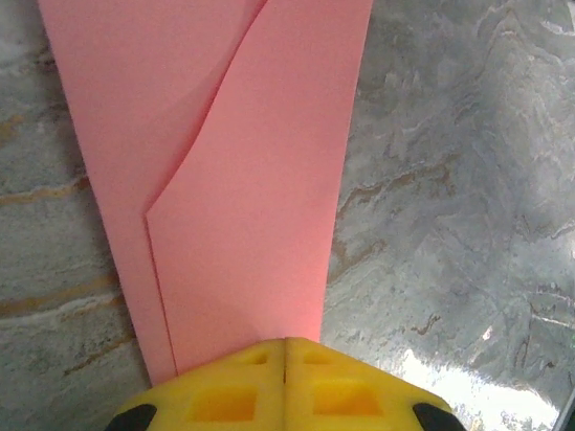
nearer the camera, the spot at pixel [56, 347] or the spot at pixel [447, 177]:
The spot at pixel [56, 347].
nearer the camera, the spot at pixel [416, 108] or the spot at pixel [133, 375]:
The spot at pixel [133, 375].
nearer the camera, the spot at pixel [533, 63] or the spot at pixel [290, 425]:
The spot at pixel [290, 425].
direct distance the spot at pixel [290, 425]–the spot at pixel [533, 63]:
17 centimeters.
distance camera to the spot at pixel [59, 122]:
6 centimeters.
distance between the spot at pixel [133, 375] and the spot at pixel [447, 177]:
11 centimeters.
